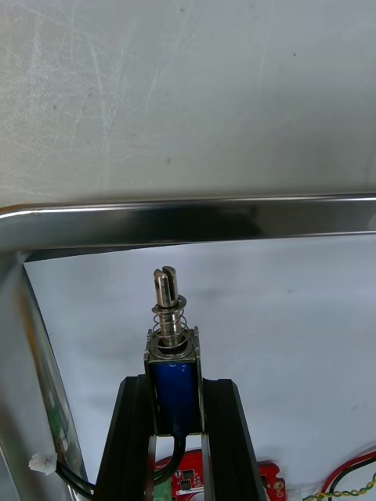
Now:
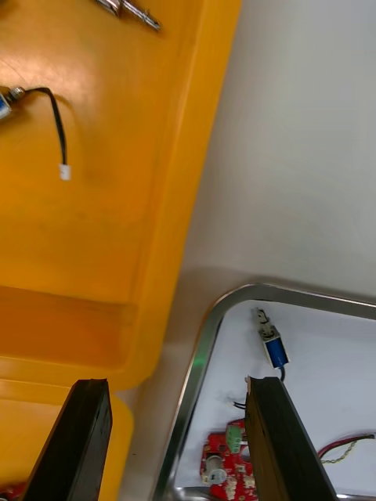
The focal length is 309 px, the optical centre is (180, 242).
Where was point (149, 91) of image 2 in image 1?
out of view
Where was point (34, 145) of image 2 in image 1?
out of view
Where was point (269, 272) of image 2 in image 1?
[95, 186]
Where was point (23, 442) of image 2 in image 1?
out of view
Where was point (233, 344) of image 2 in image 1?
[91, 344]
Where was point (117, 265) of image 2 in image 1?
out of view
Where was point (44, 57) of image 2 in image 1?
out of view
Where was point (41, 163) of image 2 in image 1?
out of view
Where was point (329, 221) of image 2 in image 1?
[186, 26]
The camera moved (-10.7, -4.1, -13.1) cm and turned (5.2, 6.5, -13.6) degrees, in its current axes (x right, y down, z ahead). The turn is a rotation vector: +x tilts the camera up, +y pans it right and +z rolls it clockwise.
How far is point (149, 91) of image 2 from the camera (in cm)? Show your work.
Match in image 1: out of view, so can't triangulate
Estimated depth ≈ 19.2 cm
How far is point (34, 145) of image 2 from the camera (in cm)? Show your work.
Match in image 1: out of view, so can't triangulate
Estimated depth ≈ 19.6 cm
